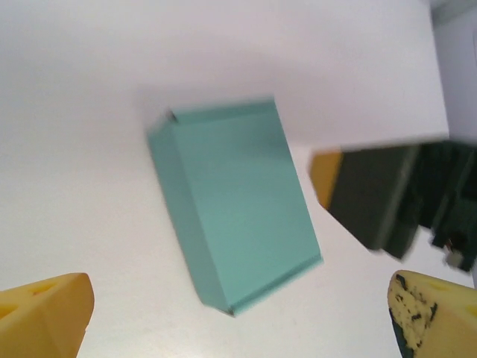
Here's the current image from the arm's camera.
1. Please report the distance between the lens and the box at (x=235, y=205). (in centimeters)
21.2 cm
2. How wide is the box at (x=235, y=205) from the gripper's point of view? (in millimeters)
112 mm
